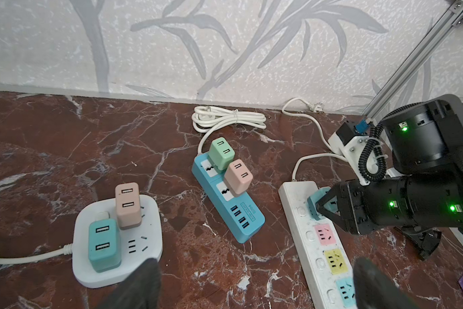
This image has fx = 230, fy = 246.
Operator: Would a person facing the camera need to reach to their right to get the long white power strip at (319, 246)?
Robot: no
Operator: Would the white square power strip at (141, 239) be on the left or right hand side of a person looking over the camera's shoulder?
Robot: left
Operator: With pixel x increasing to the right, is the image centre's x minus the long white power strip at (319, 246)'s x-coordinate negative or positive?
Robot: negative
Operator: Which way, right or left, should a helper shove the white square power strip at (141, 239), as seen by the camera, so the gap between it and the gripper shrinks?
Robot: right
